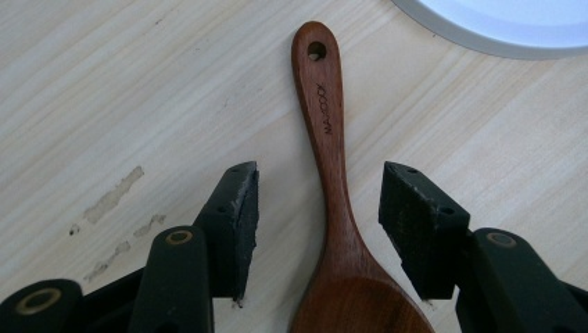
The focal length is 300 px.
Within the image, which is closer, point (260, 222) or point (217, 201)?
point (217, 201)

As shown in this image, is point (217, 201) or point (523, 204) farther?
point (523, 204)

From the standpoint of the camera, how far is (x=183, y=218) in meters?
0.153

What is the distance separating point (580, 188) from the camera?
0.155m

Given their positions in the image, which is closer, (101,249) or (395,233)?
(395,233)

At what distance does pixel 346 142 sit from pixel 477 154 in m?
0.069

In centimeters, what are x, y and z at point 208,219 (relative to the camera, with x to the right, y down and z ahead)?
(-2.1, 1.3, 7.3)

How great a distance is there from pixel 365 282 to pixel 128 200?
125mm

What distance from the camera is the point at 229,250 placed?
7.3 cm

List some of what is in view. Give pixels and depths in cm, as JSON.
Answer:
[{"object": "dark wooden spoon", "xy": [332, 208], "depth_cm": 14.5}]

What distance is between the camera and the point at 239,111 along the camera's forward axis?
15.6 cm

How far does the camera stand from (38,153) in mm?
155

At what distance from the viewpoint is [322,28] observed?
150mm

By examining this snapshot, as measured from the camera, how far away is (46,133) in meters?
0.156

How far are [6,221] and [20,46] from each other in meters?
0.092

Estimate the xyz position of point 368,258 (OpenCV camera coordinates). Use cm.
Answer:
(3.5, 4.4, 14.3)

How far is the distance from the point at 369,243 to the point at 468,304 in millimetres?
87

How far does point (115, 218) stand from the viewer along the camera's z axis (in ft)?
0.503
